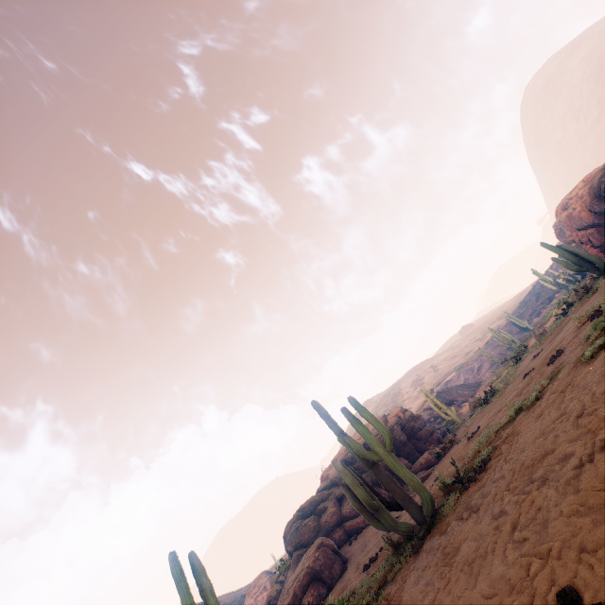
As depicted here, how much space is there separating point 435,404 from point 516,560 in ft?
73.2

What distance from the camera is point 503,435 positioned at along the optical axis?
7215 mm

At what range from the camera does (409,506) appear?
276 inches

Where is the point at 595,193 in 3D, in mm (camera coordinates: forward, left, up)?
(20672, -19994, 7461)

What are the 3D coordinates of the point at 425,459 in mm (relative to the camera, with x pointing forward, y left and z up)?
(14922, -6085, -7764)

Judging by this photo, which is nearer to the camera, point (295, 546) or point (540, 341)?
point (540, 341)

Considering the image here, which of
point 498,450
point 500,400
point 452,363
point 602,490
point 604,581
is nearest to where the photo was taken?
point 604,581

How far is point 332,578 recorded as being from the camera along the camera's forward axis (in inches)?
468

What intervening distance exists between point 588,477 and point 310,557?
44.8 feet

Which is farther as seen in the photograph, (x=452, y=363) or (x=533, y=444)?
(x=452, y=363)

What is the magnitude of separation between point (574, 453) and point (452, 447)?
12858 mm

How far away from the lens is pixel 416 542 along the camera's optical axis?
19.7 feet

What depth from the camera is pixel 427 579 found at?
429 centimetres

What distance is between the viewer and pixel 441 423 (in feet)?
99.5

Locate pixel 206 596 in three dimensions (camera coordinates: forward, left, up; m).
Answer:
(7.21, 2.29, -7.02)

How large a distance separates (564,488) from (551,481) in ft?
1.28

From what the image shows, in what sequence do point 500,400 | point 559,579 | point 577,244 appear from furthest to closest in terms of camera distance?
1. point 577,244
2. point 500,400
3. point 559,579

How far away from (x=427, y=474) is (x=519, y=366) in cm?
805

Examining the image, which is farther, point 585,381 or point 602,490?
point 585,381

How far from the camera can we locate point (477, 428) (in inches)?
443

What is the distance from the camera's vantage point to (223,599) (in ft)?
170

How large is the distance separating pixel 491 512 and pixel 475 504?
3.33 feet

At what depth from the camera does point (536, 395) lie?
22.7ft
